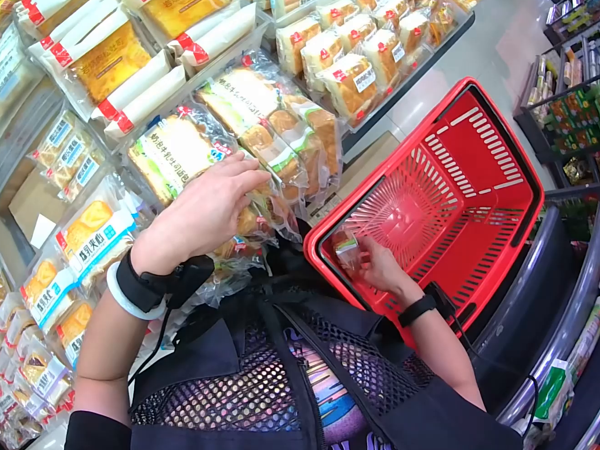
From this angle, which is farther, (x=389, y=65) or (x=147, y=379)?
(x=389, y=65)

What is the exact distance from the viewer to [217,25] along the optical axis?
294 mm

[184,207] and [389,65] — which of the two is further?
[389,65]

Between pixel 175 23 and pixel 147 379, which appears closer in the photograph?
pixel 147 379

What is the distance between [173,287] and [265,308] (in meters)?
0.107

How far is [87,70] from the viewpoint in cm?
22.3

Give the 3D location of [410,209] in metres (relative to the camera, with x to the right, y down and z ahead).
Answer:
(0.272, -0.035, 0.648)

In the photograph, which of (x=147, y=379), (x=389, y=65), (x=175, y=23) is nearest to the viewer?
(x=147, y=379)

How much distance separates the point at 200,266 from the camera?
0.857 feet

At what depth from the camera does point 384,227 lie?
64.2 centimetres

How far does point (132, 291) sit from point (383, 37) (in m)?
0.518

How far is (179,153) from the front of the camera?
0.330 m

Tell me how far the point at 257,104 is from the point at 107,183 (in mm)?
239

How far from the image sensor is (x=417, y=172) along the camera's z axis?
655 millimetres

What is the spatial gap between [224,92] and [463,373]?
53.0 cm

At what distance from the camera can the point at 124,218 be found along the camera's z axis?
0.299 m

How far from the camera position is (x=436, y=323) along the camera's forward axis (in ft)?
1.218

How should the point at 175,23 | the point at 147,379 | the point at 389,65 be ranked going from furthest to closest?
the point at 389,65 → the point at 175,23 → the point at 147,379

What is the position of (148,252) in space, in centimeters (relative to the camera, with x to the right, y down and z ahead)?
(-12.5, 2.5, 20.9)

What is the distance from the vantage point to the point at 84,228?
28.1 centimetres

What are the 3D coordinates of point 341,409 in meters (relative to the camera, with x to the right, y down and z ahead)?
(0.035, 0.143, 0.182)

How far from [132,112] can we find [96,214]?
138 mm

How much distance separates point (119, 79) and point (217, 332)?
1.073ft
